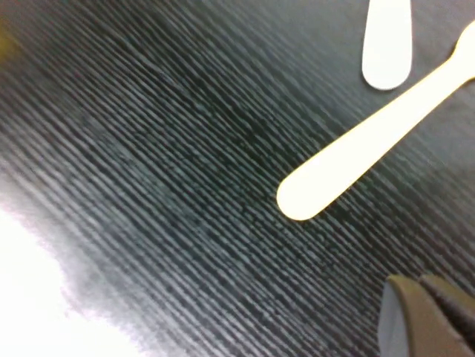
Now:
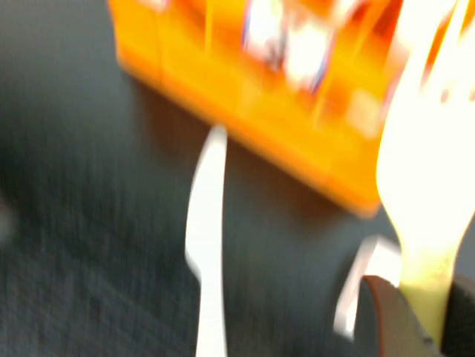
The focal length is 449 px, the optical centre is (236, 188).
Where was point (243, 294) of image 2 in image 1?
out of view
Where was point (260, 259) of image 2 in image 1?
out of view
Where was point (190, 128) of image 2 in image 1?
out of view
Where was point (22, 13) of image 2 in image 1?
out of view
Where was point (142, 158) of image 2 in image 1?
out of view
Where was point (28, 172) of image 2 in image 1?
out of view
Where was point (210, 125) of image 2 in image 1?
out of view
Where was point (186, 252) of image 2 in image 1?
out of view
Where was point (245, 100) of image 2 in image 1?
out of view
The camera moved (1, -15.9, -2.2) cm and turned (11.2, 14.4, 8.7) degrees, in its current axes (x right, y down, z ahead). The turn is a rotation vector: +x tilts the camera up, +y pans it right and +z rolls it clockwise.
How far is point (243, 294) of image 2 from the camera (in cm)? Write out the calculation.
In image 1: out of view, so can't triangulate
Depth ~ 29.1 cm
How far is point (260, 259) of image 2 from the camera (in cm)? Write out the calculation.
In image 1: out of view, so can't triangulate
Depth ~ 29.6 cm
